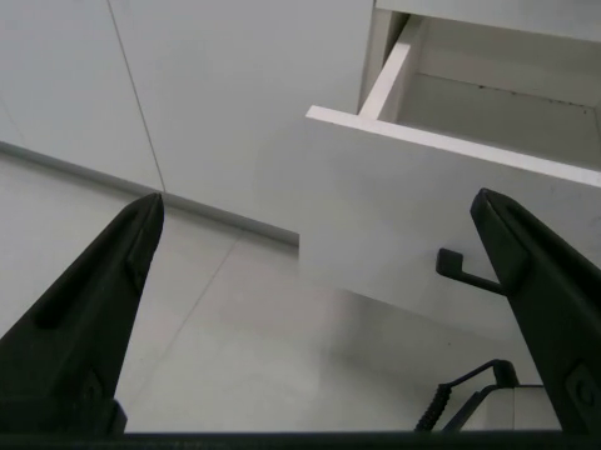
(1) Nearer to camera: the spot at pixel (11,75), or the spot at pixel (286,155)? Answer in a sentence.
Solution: It looks like the spot at pixel (286,155) is nearer.
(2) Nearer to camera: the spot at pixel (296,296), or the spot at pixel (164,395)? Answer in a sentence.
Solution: It looks like the spot at pixel (164,395) is nearer.
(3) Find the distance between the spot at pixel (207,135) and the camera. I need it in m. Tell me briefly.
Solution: Depth: 0.692 metres.
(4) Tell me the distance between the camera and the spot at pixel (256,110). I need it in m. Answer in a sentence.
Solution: It's about 0.620 metres away.
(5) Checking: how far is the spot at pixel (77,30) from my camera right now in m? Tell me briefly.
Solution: Estimated at 0.642 metres.
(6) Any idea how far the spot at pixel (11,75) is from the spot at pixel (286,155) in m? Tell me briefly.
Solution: ~0.566 metres
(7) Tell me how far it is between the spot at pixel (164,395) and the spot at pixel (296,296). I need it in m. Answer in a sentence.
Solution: It comes to 0.290 metres.
